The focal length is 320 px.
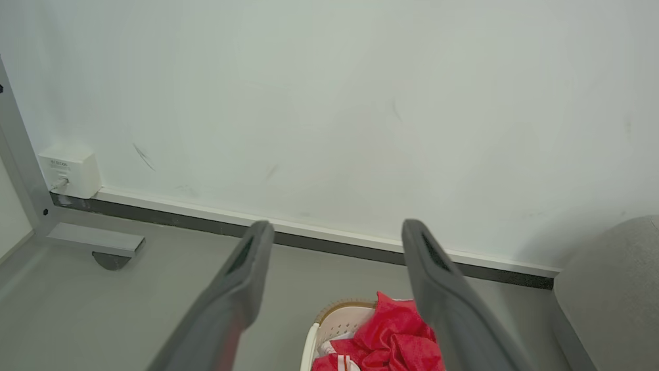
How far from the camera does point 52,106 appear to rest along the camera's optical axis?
0.61 m

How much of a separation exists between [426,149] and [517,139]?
6.58 inches

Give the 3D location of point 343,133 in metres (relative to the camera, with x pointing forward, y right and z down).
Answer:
(0.615, 0.028, -0.097)

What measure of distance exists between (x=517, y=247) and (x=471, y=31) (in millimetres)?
503

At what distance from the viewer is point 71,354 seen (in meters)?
0.48

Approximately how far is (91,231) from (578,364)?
94.8cm

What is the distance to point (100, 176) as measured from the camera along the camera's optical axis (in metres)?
0.69

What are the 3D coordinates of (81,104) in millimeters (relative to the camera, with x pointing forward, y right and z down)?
(607, -474, -155)

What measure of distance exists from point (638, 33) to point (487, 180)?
32.7cm

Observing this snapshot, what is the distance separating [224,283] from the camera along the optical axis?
8.0 centimetres

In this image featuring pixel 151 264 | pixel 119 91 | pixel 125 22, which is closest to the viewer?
pixel 125 22

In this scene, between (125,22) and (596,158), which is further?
(596,158)

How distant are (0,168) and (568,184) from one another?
101.7cm

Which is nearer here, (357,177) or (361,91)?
(361,91)

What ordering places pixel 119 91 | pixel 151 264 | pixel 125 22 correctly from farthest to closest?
pixel 151 264 > pixel 119 91 > pixel 125 22

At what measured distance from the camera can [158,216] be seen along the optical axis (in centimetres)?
73.3

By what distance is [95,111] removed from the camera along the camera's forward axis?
2.010 ft

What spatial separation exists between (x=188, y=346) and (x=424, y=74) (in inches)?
22.32

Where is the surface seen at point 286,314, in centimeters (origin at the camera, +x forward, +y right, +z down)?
(61.3, -8.3, 25.3)

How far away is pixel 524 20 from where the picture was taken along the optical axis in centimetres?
49.9

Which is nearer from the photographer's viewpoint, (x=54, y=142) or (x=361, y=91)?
(x=361, y=91)

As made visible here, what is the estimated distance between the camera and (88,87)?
589 millimetres

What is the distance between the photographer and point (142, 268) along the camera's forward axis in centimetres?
63.9
